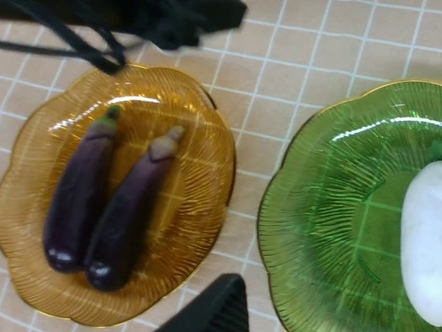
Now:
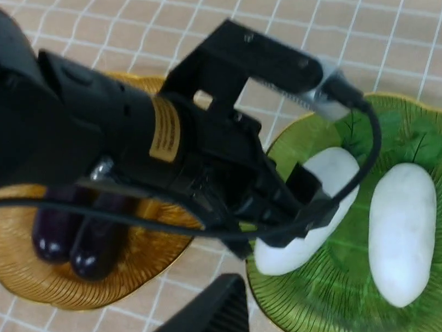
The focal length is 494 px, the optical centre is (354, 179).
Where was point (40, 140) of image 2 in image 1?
moved
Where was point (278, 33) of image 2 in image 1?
[296, 9]
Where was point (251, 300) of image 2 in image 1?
[270, 314]
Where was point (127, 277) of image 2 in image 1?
[146, 287]
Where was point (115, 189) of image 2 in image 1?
moved
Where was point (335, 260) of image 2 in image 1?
[365, 269]
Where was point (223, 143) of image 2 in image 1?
moved
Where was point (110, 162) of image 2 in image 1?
moved
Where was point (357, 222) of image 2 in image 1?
[388, 226]
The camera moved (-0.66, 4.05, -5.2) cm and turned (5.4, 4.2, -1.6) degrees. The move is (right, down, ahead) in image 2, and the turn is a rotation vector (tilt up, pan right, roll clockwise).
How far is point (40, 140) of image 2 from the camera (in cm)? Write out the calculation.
In image 1: it moved, so can't triangulate
Depth by eye ≈ 18.5 cm
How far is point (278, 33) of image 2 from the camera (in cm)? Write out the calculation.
In image 1: (296, 9)
Lens distortion: small
Without the rotation = (296, 9) rotated by (-5.4, -4.2, 1.6) degrees = (265, 56)
Disparity in y = 56 - 33 = 23 px
Pixels from centre = 56 - 179 = -123 px
Depth = (focal length × move down - pixels from centre × move ahead) / disparity = (494 × 4.05 - (-123) × (-5.2)) / 23 = (2000.7 - 639.6) / 23 = 1361.1 / 23 = 59.2 cm
